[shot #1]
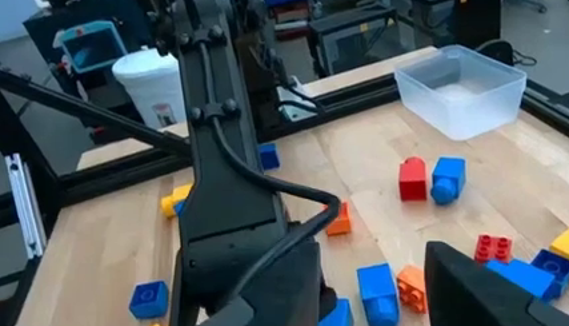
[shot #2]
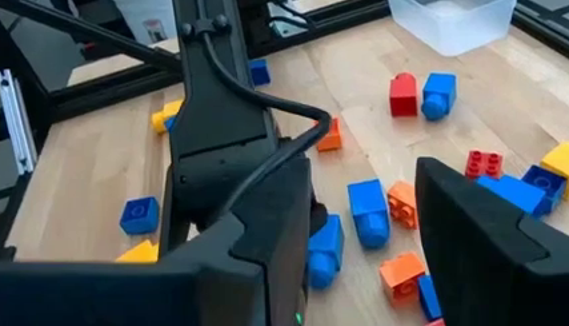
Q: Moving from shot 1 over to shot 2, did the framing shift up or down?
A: Down
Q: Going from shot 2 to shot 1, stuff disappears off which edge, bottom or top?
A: Bottom
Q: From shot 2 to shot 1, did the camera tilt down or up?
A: Up
